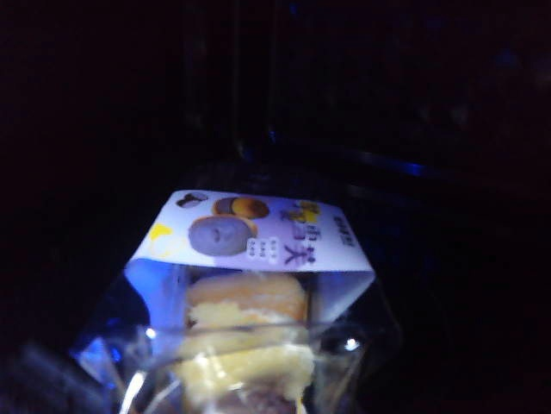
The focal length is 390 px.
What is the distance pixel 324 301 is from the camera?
0.089m

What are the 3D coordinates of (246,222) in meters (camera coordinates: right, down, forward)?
(-0.009, 0.005, 0.108)

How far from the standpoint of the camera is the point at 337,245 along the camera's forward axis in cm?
10.5

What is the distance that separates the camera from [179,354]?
0.078 metres

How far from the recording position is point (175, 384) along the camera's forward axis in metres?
0.077

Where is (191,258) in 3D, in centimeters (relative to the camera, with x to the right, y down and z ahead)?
(-2.1, 1.3, 9.4)

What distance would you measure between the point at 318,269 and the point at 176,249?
3.5 cm

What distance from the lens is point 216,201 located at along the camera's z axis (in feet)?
0.380

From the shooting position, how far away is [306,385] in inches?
3.05

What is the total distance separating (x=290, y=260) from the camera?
3.86 inches

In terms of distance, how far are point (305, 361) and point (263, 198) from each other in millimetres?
54

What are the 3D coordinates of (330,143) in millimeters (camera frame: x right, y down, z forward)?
(42, -52, 329)

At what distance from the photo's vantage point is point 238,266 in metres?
0.095

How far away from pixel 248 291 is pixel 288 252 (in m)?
0.015

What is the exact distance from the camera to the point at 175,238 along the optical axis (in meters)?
0.100
